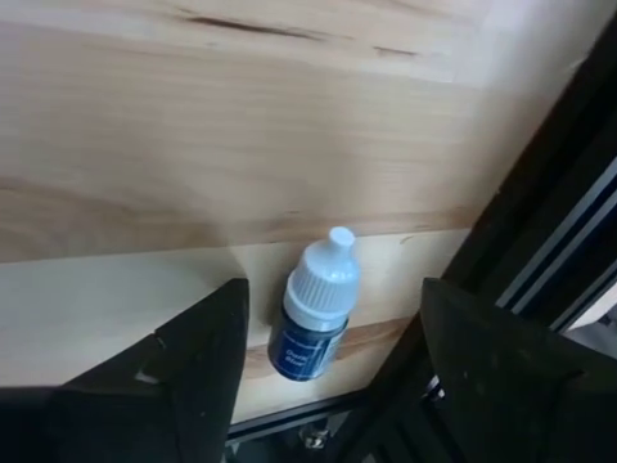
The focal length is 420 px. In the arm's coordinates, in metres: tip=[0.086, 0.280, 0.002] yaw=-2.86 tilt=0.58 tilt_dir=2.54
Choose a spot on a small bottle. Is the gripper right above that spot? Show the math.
Small bottle: at (323, 282)
Spot straight below the gripper: (345, 301)
Error right in the image ≈ -0.006 m
Error up in the image ≈ 0.008 m
Image right, in the arm's axes = (cos(yaw), sin(yaw)) = (cos(-2.86), sin(-2.86)) = (-0.961, -0.278)
Image up, in the arm's axes = (-sin(yaw), cos(yaw)) = (0.278, -0.961)
Move = error right × image right + error up × image up = -0.006 × (-0.961, -0.278) + 0.008 × (0.278, -0.961) = (0.008, -0.006) m
Target = tip + move = (0.086, 0.280) + (0.008, -0.006) = (0.094, 0.274) m
Length of the move = √(0.008² + (-0.006)²) = 0.010 m
Lined up (within 0.02 m)? 0.010 < 0.02, so yes
